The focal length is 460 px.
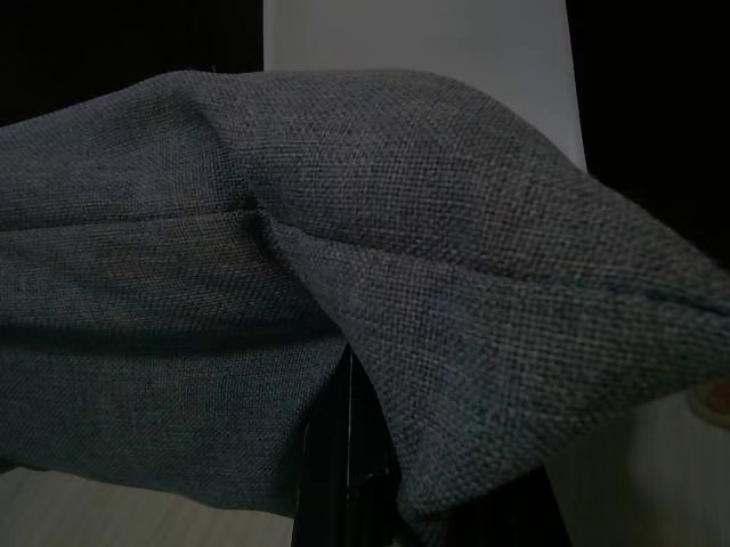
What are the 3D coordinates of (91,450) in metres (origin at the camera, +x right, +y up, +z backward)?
(-0.069, -0.047, -0.117)

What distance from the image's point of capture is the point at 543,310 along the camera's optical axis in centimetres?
5.6

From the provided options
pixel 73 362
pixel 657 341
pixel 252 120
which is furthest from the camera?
pixel 73 362

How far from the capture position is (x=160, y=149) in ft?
0.319

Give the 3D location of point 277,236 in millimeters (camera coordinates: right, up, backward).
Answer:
(-16, 6, -83)

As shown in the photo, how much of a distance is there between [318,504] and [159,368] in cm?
5.8

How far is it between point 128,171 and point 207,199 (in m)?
0.023

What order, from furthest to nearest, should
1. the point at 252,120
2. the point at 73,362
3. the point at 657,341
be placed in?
the point at 73,362 > the point at 252,120 > the point at 657,341

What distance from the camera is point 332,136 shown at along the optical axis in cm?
7.2

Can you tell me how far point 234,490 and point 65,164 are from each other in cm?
8.5

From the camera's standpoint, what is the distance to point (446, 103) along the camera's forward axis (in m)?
0.072

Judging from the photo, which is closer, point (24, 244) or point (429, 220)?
point (429, 220)

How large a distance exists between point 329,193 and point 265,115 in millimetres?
22

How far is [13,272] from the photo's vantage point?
0.338 ft

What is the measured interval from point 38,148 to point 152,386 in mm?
63

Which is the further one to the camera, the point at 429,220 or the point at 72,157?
the point at 72,157

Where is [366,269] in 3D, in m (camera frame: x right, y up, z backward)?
(0.000, 0.000, -0.067)

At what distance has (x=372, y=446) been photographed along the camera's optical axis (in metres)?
0.067

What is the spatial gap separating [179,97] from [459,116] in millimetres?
61

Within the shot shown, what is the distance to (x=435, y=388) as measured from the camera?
0.199 feet

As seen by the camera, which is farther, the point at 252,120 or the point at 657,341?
the point at 252,120

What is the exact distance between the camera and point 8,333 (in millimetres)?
109

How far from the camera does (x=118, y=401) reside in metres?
0.108
